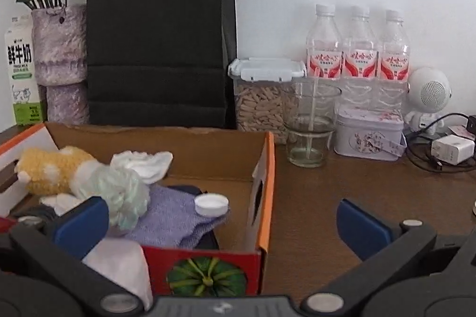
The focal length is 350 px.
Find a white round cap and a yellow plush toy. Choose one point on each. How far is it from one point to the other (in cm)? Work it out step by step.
White round cap: pixel (208, 205), depth ≈ 30.3 cm
Yellow plush toy: pixel (48, 173), depth ≈ 35.7 cm
Offset in the image plane ≈ 18.4 cm
Depth offset = 35.7 - 30.3 = 5.4 cm
Straight-line distance = sqrt(offset in the image plane^2 + depth offset^2) = sqrt(18.4^2 + 5.4^2) = 19.2 cm
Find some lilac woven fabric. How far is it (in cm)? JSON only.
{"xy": [171, 222], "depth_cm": 30.6}
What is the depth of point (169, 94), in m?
0.576
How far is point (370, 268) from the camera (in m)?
0.066
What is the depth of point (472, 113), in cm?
58.2
